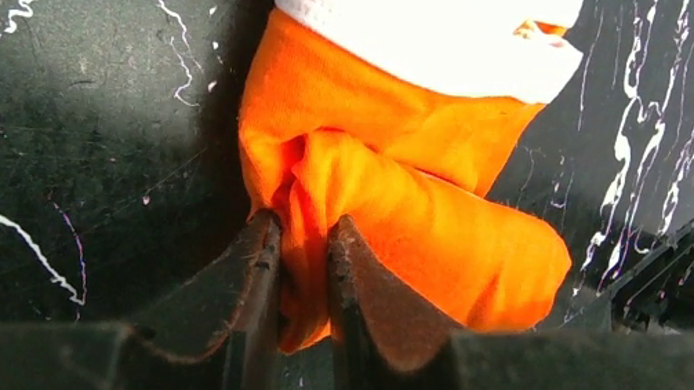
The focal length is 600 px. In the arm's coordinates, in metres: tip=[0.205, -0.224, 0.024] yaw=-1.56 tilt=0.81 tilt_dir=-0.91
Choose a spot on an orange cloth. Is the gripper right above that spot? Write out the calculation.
Orange cloth: pixel (373, 148)
Spot straight below the gripper: (270, 203)
Gap right in the picture ≈ 0.014 m
Gap up in the picture ≈ 0.020 m
Picture right, in the arm's axes = (cos(yaw), sin(yaw)) = (cos(-1.56), sin(-1.56)) = (0.011, -1.000)
Picture up, in the arm's axes = (-sin(yaw), cos(yaw)) = (1.000, 0.011)
Move = gap right · picture right + gap up · picture up = 0.014 · (0.011, -1.000) + 0.020 · (1.000, 0.011) = (0.020, -0.014) m
New position = tip + move = (0.205, -0.224) + (0.020, -0.014) = (0.225, -0.238) m
Distance to move = √(0.020² + (-0.014)²) = 0.024 m
Lined up (within 0.02 m)? 0.024 ≥ 0.02, so no
